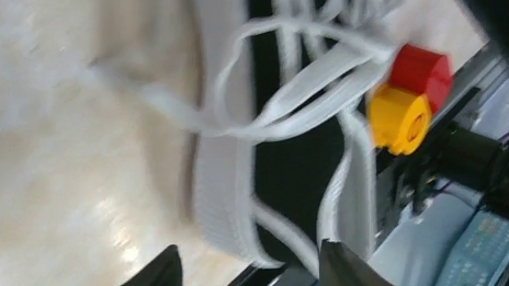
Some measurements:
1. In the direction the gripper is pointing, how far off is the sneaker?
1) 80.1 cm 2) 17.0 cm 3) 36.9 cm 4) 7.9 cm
4
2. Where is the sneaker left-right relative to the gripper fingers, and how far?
right: 1.3 cm
